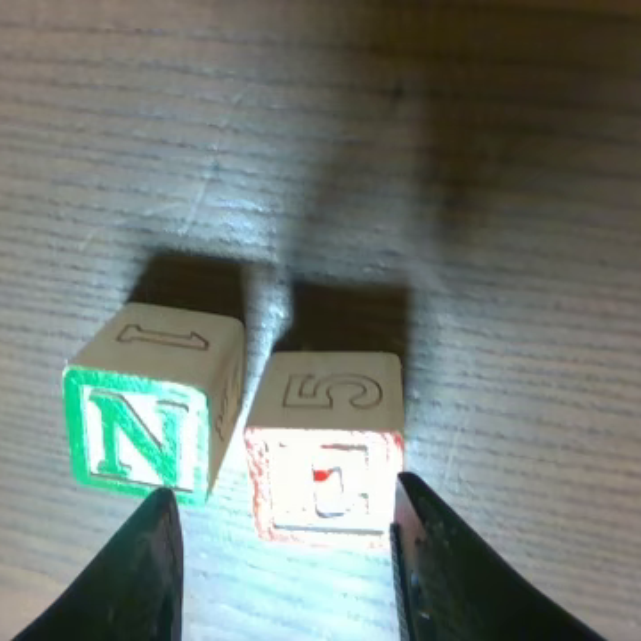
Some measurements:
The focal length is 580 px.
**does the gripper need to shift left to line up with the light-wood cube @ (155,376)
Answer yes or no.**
yes

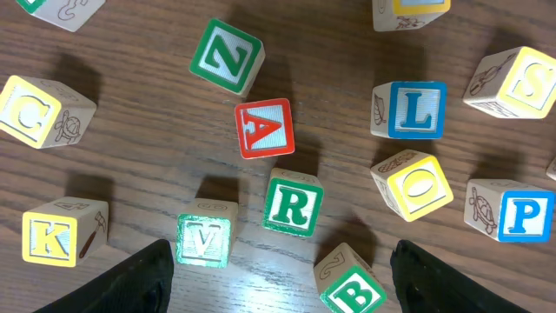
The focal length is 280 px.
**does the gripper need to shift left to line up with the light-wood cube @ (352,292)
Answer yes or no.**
no

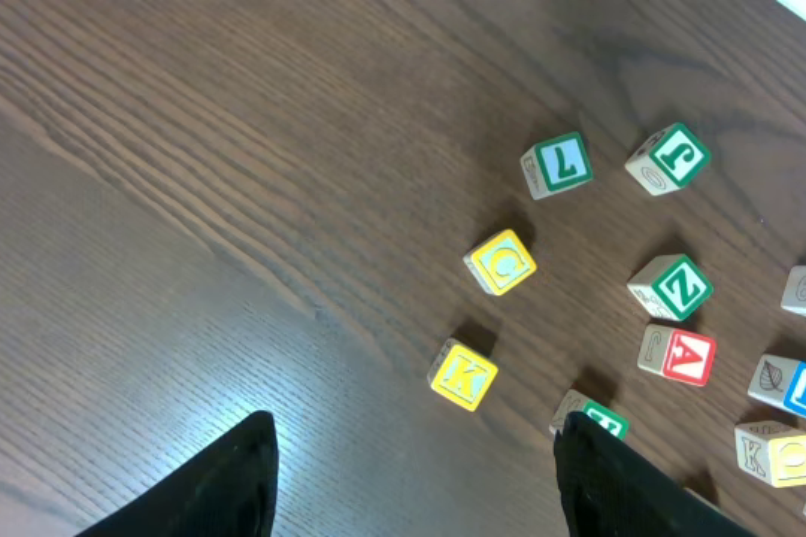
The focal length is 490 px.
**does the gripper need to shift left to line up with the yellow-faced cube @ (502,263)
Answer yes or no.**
no

